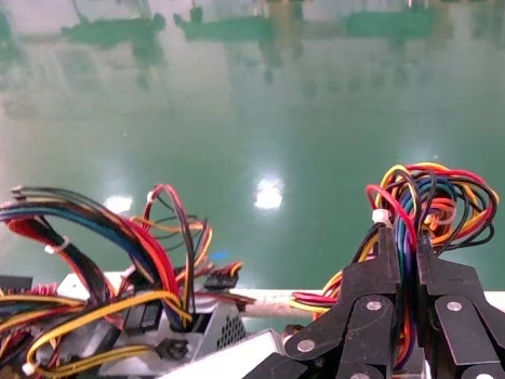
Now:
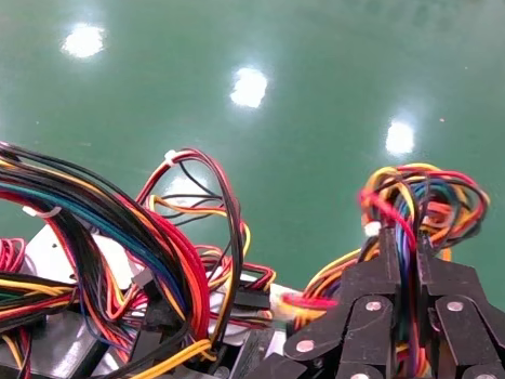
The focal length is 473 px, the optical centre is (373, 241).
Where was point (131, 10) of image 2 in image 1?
[149, 158]
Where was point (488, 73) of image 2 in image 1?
[474, 104]
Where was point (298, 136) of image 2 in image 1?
[315, 214]
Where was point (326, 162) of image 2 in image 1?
[345, 228]
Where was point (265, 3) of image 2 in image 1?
[259, 115]
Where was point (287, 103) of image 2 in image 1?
[298, 189]
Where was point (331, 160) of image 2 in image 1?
[350, 225]
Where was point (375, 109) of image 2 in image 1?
[378, 169]
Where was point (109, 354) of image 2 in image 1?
[121, 339]
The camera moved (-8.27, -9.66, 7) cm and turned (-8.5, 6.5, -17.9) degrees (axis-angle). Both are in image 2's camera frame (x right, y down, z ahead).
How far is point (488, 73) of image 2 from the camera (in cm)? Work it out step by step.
In image 1: (474, 104)
Lens distortion: small
Corrected for the turn = (474, 104) rotated by (8.5, -6.5, 17.9) degrees = (472, 61)
Disparity in x = 472 - 488 = -16 px
Pixels from centre = 472 - 373 = 99 px
Depth = (focal length * move right - pixels from centre * move ahead) / disparity = (473 * (-8.27) - 99 * 7) / (-16) = (-3911.71 - 693) / (-16) = -4604.71 / (-16) = 287.8 cm
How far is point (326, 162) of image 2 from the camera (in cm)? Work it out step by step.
In image 1: (345, 228)
Lens distortion: small
Corrected for the turn = (345, 228) rotated by (8.5, -6.5, 17.9) degrees = (307, 141)
Disparity in y = 141 - 162 = -21 px
Pixels from centre = 141 - 241 = -100 px
Depth = (focal length * move down - pixels from centre * move ahead) / disparity = (473 * (-9.66) - (-100) * 7) / (-21) = (-4569.18 - (-700)) / (-21) = -3869.18 / (-21) = 184.2 cm
